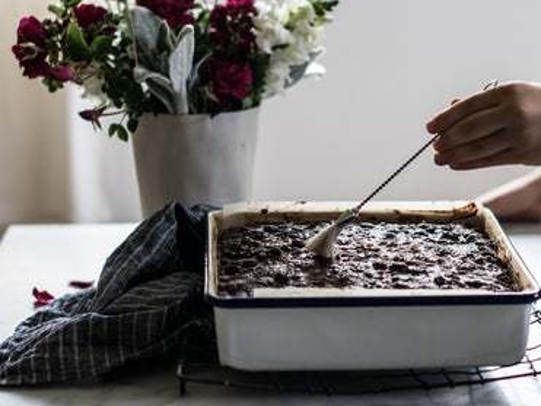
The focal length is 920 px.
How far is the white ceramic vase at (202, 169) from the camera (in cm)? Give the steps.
Opposite edges: (133, 158), (255, 158)
True size ≈ 19.0 cm
Size in the image = 255 - 133 = 122 px
Depth = focal length * true size / size in the image = 920 * 19.0 / 122 = 143.3 cm
